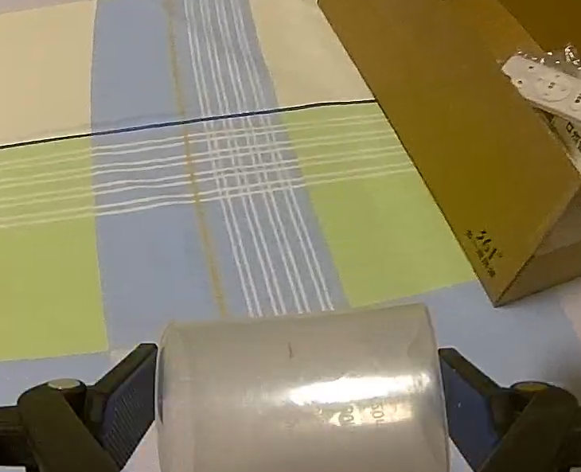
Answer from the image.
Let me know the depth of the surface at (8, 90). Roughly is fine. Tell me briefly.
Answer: Looks like 43 cm.
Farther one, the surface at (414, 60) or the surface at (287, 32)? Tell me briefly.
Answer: The surface at (287, 32) sits farther back.
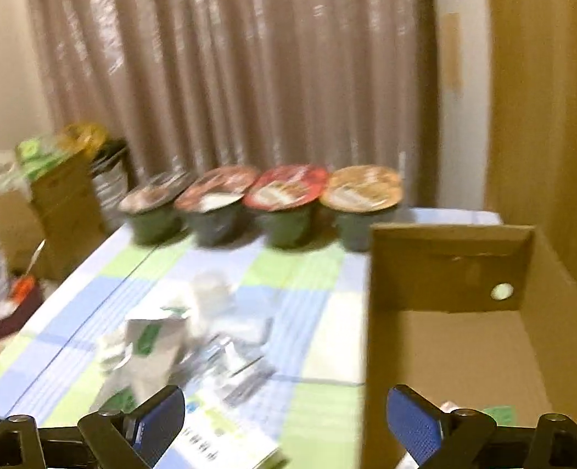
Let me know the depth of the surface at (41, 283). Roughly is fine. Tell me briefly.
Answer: Looks like 120 cm.
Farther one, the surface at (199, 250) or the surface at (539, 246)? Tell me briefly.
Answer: The surface at (199, 250) sits farther back.
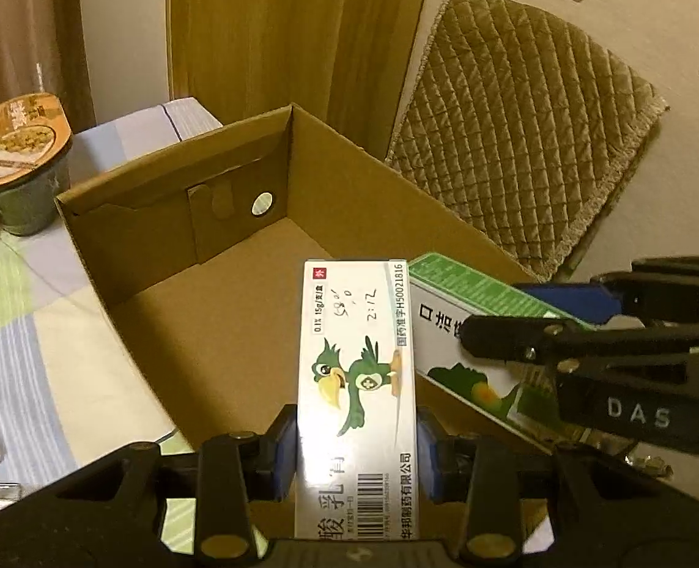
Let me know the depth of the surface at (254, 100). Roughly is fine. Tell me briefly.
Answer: Looks like 69 cm.
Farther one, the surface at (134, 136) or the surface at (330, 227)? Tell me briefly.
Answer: The surface at (134, 136) sits farther back.
